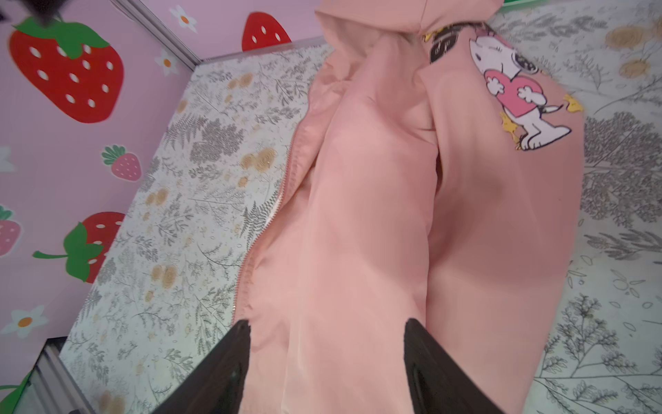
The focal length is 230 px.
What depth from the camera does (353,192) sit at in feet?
0.73

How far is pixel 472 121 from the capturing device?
0.791ft

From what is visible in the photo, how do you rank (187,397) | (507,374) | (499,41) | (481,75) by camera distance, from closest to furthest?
(187,397)
(507,374)
(481,75)
(499,41)

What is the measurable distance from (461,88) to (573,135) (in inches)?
4.50

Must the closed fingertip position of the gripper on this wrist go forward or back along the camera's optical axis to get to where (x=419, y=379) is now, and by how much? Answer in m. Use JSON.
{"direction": "back", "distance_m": 0.018}

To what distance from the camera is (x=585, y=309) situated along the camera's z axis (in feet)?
0.64

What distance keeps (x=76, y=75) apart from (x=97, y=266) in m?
0.41

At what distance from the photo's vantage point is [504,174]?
0.22 m

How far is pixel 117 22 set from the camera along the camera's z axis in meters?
0.54

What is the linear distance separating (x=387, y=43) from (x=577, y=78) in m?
0.21

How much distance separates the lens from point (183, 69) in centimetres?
67.8

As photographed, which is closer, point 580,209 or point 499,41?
point 580,209

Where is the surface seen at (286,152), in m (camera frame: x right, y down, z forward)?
(-0.070, -0.080, 0.399)

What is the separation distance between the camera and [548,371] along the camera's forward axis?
0.19m

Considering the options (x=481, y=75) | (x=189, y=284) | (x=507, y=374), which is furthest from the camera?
(x=189, y=284)

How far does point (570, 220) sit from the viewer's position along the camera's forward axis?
0.684 feet

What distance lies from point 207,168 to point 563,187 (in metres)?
0.54

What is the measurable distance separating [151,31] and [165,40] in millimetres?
31

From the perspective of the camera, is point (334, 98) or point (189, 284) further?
point (189, 284)

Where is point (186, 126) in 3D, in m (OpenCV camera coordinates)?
(-0.343, -0.172, 0.567)

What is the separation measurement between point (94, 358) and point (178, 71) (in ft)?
2.20

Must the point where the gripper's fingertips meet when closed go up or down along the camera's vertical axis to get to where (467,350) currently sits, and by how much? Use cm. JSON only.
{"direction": "down", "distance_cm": 6.7}

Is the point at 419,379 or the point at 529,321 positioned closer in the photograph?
the point at 419,379

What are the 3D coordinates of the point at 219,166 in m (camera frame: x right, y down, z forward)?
(-0.214, -0.066, 0.463)

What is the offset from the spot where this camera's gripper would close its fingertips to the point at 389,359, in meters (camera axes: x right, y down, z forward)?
(0.054, 0.073, 0.101)

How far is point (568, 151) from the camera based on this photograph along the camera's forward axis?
227 millimetres

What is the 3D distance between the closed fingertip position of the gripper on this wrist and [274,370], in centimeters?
24.1
